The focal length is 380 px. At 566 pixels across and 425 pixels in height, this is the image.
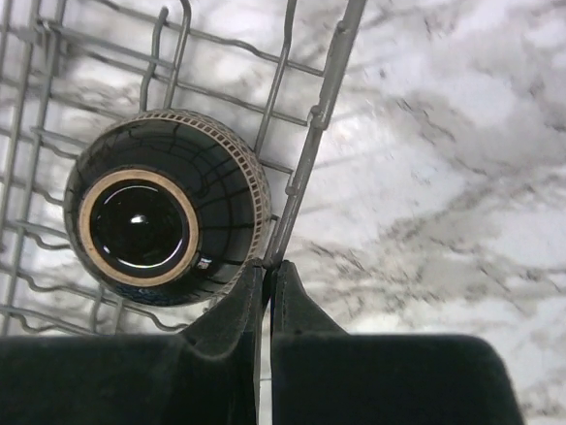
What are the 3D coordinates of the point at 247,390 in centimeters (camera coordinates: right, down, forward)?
(-0.6, 3.1, 6.5)

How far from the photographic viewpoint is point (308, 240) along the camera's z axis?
24.3 centimetres

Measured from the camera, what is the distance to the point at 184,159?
0.542 ft

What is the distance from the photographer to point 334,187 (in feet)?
0.780

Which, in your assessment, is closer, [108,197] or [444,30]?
[108,197]

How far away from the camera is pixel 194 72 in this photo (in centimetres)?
23.0

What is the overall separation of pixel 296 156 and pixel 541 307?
19.1 centimetres

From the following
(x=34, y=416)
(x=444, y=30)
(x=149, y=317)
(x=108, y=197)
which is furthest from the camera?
(x=149, y=317)

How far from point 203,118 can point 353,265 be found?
0.132m

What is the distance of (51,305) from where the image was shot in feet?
0.835

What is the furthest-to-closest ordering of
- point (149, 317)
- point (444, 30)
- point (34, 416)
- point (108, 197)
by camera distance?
point (149, 317)
point (444, 30)
point (108, 197)
point (34, 416)

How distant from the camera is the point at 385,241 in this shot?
24.2 cm

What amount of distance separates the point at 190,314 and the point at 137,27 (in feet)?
0.593

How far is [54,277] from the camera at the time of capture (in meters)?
0.251

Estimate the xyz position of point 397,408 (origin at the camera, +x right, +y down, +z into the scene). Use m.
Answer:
(0.009, 0.015, 0.029)

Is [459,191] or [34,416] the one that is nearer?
[34,416]

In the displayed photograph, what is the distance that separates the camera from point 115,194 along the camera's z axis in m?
0.166

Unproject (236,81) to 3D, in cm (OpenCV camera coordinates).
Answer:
(-2.8, -7.8, 23.0)

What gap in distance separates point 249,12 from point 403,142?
0.392ft

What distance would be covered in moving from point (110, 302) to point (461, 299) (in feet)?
0.767

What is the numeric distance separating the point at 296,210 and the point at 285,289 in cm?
13.1

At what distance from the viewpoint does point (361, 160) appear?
0.235 meters
